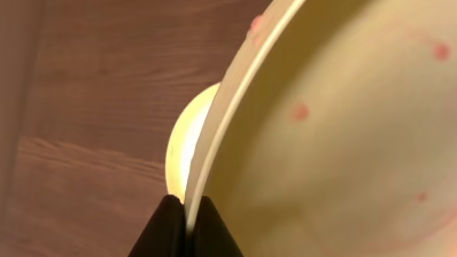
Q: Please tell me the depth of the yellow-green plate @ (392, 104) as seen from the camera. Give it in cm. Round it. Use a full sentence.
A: The yellow-green plate @ (392, 104) appears at a camera distance of 11 centimetres.
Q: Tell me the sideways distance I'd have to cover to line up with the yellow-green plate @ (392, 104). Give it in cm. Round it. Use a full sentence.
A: Laterally, the yellow-green plate @ (392, 104) lies away from the gripper tips by 6 centimetres right.
